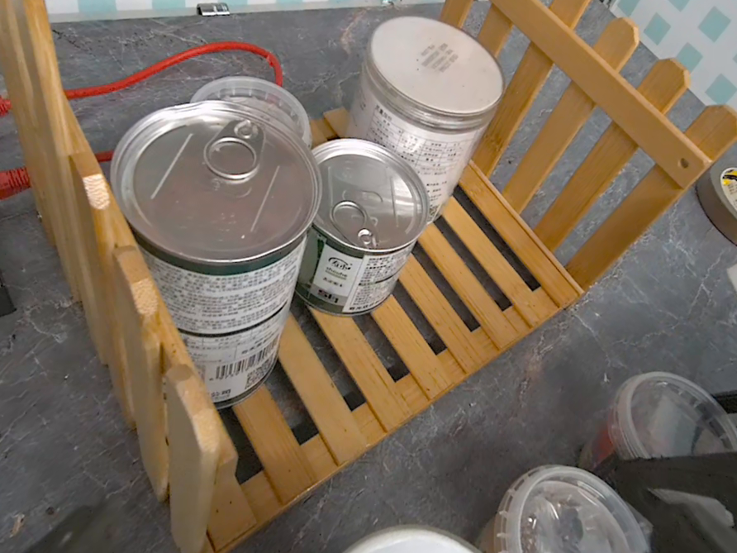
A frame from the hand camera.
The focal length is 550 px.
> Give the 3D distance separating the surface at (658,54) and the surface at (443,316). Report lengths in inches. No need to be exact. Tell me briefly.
About 24 inches, straight-line.
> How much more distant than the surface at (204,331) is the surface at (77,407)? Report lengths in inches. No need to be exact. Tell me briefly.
by 3 inches
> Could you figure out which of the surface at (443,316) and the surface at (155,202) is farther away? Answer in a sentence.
My answer is the surface at (443,316).
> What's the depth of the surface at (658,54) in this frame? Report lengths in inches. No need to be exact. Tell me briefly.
Estimated at 29 inches.
